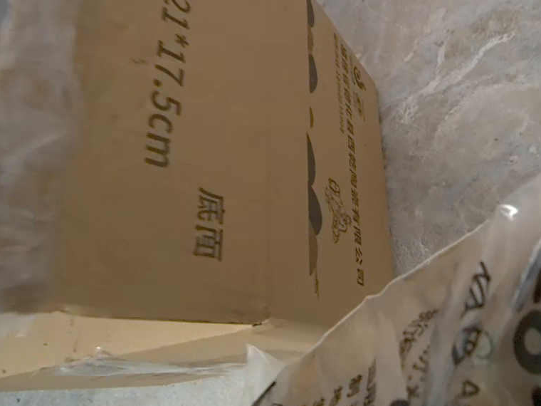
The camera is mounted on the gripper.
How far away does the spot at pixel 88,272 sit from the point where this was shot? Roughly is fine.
18 centimeters

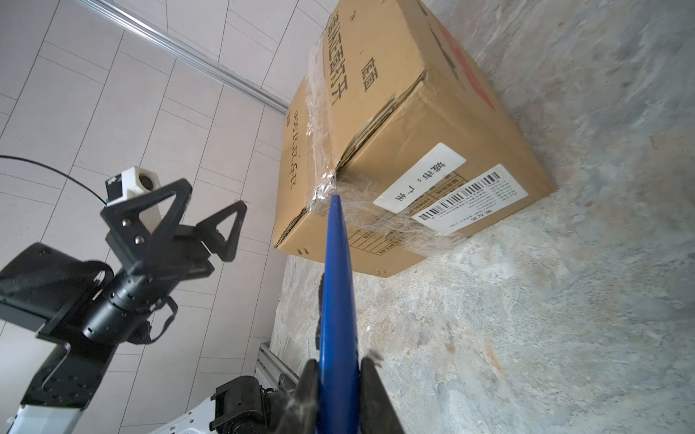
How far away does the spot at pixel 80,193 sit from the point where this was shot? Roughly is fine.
60 centimeters

